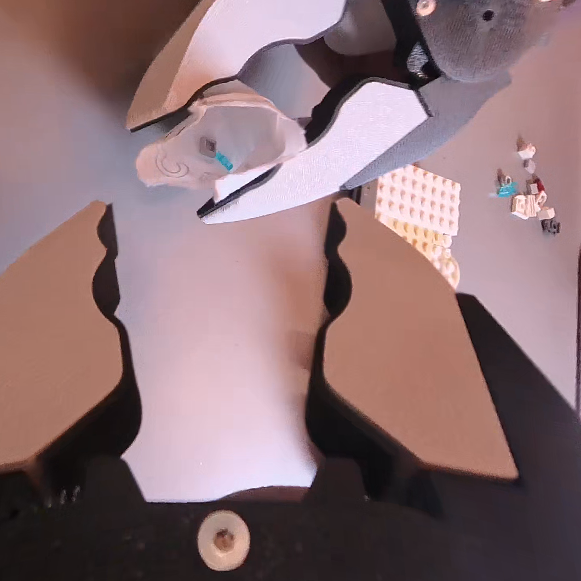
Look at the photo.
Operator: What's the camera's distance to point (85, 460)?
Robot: approx. 0.068m
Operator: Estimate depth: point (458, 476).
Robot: approx. 0.068m
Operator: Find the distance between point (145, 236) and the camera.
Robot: approx. 0.192m
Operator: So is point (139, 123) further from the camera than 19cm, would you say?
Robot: nope
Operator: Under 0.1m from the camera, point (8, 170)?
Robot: nope
